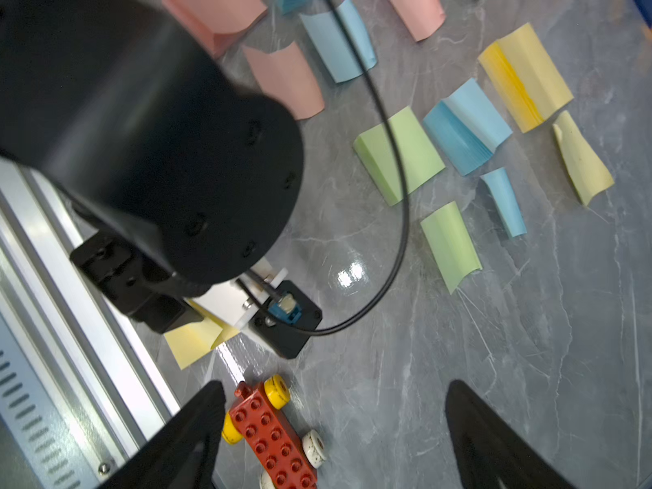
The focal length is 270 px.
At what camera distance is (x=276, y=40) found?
11.79 inches

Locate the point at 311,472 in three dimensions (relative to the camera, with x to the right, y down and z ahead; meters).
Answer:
(-0.012, 0.195, 0.257)

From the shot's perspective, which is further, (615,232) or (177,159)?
(615,232)

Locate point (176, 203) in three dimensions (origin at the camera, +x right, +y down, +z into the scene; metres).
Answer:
(-0.035, -0.009, 0.066)

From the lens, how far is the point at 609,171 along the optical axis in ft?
1.085

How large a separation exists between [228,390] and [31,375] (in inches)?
7.00

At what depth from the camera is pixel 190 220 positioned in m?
0.071

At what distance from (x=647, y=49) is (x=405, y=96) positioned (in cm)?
35.0

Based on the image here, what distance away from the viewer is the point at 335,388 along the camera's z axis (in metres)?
0.290

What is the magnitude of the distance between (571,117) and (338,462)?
46.7cm

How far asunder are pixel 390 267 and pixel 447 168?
0.128 meters

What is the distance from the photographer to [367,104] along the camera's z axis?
12.06 inches

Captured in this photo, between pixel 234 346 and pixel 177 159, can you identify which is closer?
pixel 177 159

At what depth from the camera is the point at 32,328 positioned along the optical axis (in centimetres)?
26.9

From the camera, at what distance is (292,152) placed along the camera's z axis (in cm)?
9.4

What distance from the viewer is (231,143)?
0.235 ft

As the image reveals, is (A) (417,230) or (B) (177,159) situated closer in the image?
(B) (177,159)
